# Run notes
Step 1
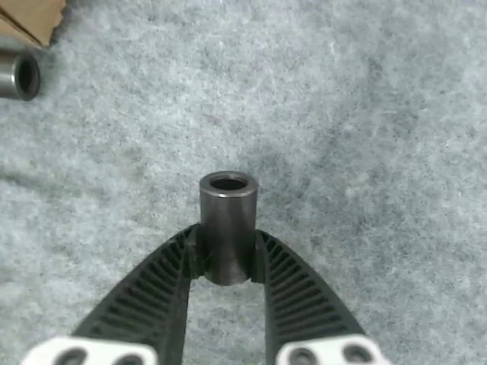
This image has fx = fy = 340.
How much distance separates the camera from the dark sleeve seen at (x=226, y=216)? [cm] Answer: around 11.2 centimetres
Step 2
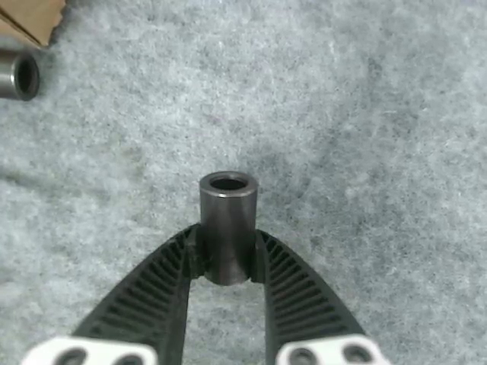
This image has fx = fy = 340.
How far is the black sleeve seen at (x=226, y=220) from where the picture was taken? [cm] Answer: around 11.3 centimetres
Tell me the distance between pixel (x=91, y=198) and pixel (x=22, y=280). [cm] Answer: around 4.1 centimetres
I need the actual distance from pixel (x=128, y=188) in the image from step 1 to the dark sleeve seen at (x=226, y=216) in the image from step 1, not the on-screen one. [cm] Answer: around 5.2 centimetres
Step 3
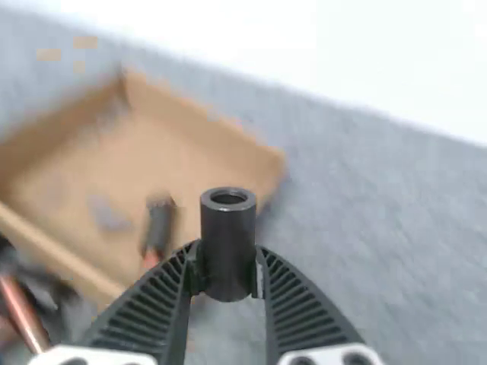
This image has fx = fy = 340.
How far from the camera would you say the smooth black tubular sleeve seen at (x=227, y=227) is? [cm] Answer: around 11.0 centimetres
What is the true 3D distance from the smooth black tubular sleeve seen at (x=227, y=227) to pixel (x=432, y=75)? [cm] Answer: around 41.7 centimetres
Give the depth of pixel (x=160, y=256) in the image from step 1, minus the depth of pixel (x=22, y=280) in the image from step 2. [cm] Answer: -2.7 centimetres
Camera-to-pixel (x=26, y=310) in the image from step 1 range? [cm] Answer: around 13.4 centimetres
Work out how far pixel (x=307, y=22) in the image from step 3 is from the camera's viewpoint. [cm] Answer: around 40.5 centimetres
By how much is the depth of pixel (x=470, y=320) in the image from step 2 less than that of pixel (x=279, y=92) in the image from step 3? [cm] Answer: 30.8 centimetres
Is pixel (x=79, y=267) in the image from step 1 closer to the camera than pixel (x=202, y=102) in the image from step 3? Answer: yep
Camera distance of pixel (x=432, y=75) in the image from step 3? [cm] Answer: around 42.4 centimetres
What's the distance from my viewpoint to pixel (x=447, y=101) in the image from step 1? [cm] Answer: around 15.5 centimetres
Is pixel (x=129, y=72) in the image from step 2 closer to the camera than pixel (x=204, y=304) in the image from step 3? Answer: yep
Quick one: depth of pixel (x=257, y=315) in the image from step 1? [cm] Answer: around 14.2 centimetres
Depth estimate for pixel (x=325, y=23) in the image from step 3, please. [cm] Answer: around 40.3 centimetres
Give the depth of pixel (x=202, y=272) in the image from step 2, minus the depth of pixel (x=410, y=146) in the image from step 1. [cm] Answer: -3.1 centimetres
